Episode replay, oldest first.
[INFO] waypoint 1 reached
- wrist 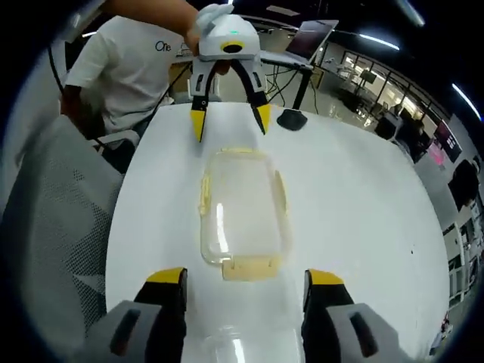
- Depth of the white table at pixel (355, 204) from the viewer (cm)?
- 25.0 centimetres
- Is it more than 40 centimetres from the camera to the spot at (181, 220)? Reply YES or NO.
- NO
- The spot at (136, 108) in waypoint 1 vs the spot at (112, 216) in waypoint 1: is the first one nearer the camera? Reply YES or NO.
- NO
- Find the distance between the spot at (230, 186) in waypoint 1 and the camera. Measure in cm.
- 23.1 centimetres
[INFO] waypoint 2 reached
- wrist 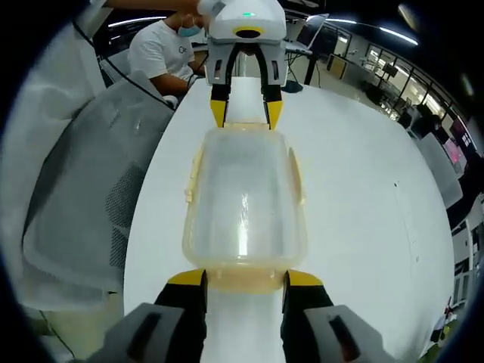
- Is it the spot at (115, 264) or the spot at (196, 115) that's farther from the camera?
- the spot at (196, 115)
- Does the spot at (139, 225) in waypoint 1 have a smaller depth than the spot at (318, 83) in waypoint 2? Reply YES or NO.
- YES
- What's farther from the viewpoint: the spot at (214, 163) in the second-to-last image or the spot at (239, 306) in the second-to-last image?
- the spot at (214, 163) in the second-to-last image
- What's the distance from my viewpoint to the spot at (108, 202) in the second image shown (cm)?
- 19.8 centimetres
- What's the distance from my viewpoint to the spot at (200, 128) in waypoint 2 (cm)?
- 32.3 centimetres
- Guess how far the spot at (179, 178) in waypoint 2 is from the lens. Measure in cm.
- 25.7 centimetres
